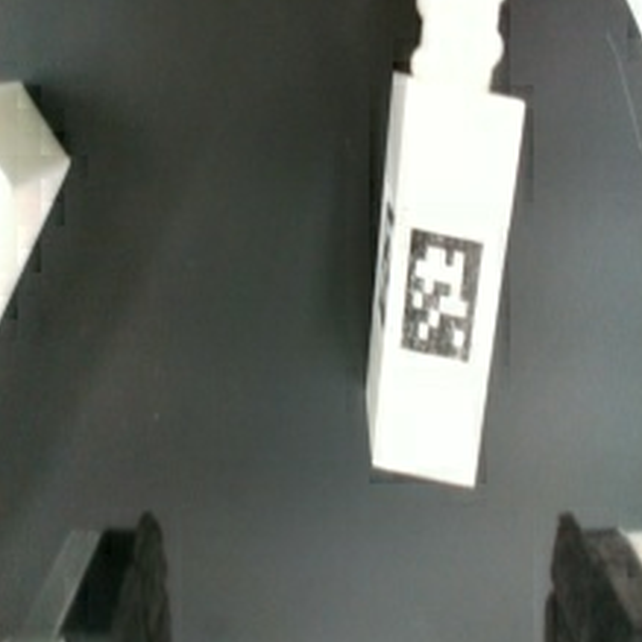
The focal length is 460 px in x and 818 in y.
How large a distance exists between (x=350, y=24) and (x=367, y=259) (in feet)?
0.141

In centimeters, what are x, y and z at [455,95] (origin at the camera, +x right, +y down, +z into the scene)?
(3.5, -3.3, 11.9)

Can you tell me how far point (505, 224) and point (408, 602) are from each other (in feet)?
0.315

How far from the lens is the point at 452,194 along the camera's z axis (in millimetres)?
124

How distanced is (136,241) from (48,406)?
0.050 meters

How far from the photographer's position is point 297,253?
15.8 cm

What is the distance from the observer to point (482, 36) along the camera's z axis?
4.76 inches

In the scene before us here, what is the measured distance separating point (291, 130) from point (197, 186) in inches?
1.31

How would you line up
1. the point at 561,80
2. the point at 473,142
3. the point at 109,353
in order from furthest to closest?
1. the point at 109,353
2. the point at 561,80
3. the point at 473,142

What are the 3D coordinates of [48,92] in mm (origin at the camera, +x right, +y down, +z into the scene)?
(-89, -42, 152)

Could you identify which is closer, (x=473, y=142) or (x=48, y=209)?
(x=473, y=142)

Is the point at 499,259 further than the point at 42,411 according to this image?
No

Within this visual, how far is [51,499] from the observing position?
0.178 metres

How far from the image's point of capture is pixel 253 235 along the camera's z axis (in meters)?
0.158

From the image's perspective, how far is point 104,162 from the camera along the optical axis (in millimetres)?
155

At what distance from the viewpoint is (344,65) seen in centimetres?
14.7

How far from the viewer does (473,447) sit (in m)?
0.136

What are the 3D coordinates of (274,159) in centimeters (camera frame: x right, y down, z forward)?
(-1.6, -3.0, 15.3)

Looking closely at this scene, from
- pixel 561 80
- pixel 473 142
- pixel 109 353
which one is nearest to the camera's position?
pixel 473 142

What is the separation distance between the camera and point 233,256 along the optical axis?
15.9 cm

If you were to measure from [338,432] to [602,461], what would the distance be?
0.096m

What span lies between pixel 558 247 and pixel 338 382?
3.10 inches
